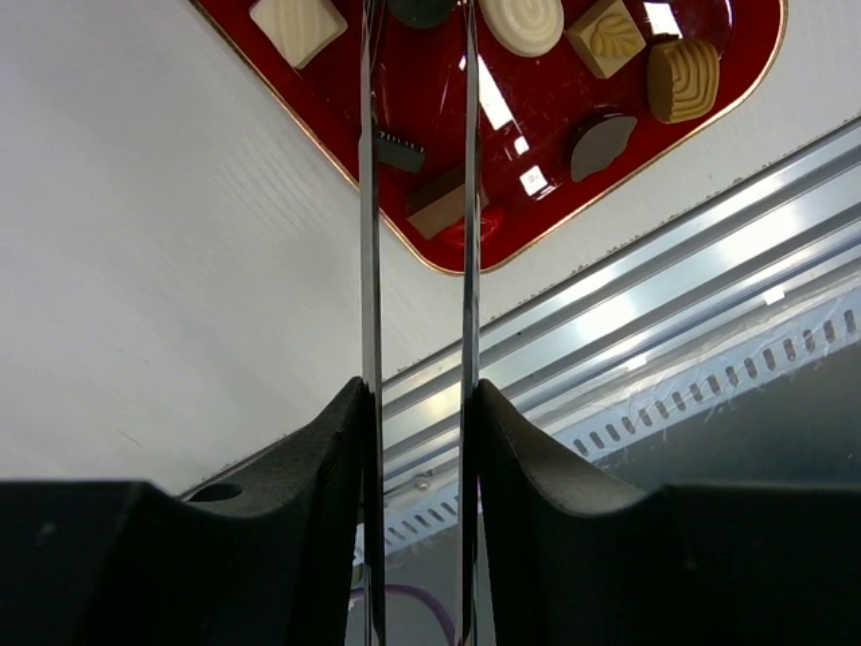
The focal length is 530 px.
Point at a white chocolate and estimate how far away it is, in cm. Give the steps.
Position in the image: (528, 27)
Endpoints: (490, 28), (563, 28)
Size in the image = 563 - 490 = 73 px
Real size ≈ 2.7 cm
Distance = focal length · real size / size in the image = 530 · 2.7 / 73 = 19.6 cm
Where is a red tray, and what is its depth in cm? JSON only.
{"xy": [548, 93], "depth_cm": 21.7}
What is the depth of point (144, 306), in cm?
26.6
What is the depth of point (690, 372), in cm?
30.6
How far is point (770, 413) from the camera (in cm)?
32.8
